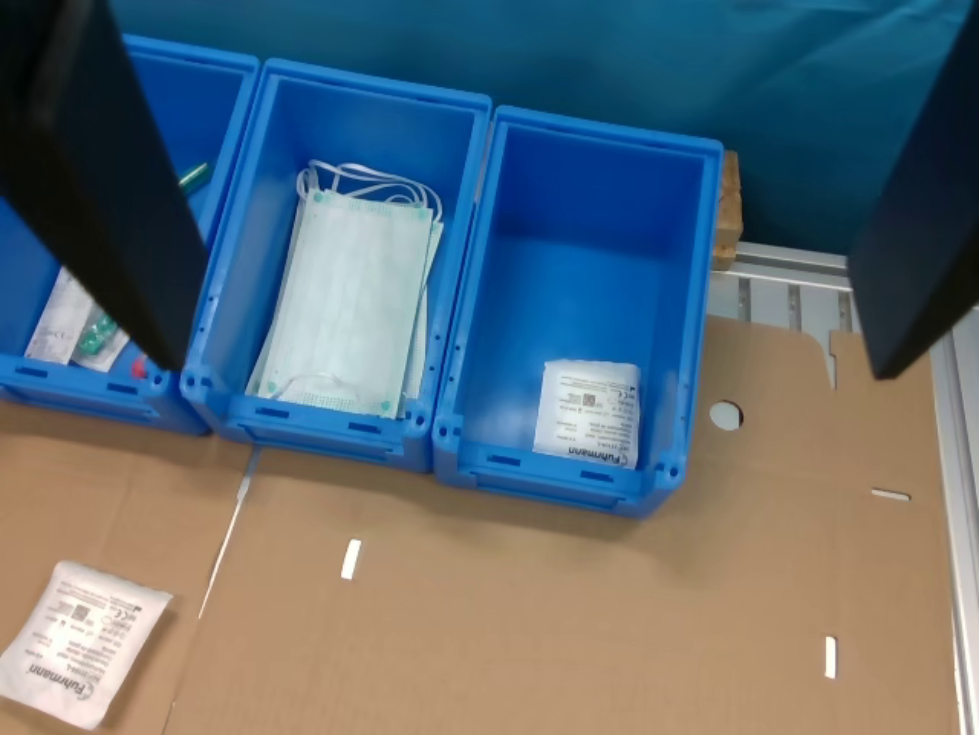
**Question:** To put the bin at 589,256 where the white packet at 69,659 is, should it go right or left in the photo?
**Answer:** left

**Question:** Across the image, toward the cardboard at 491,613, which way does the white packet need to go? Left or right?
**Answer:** right

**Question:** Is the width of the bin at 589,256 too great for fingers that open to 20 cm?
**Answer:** nope

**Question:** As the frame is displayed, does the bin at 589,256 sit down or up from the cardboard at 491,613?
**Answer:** up

